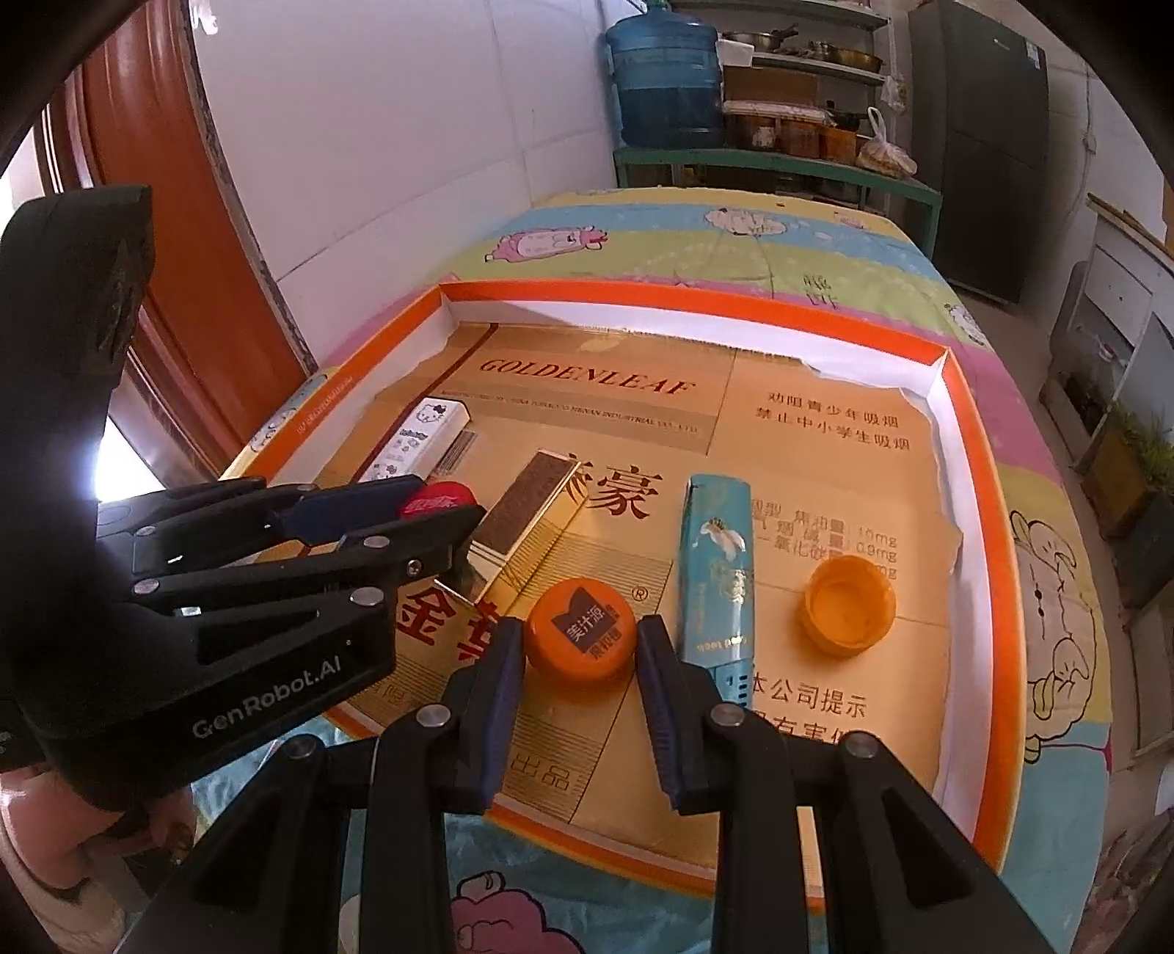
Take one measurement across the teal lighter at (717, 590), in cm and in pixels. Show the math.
Actual span ~ 2.2 cm
Endpoints: (679, 590), (753, 590)
Apparent span = 753 - 679 = 74 px
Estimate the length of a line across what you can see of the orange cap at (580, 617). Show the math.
Actual span ~ 2.9 cm
Endpoints: (580, 578), (580, 686)
Apparent span = 686 - 578 = 108 px
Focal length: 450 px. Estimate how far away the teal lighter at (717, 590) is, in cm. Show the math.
Distance from the camera = focal length * actual span / apparent span = 450 * 2.2 / 74 = 13.4 cm
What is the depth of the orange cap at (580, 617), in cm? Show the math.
Distance from the camera = focal length * actual span / apparent span = 450 * 2.9 / 108 = 12.1 cm
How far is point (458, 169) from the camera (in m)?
0.380
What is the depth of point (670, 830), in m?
0.095
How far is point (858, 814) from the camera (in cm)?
4.6
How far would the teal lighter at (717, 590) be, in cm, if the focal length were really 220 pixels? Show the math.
Distance from the camera = focal length * actual span / apparent span = 220 * 2.2 / 74 = 6.5 cm
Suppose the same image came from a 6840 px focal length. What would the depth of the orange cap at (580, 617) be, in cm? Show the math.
Distance from the camera = focal length * actual span / apparent span = 6840 * 2.9 / 108 = 183.7 cm
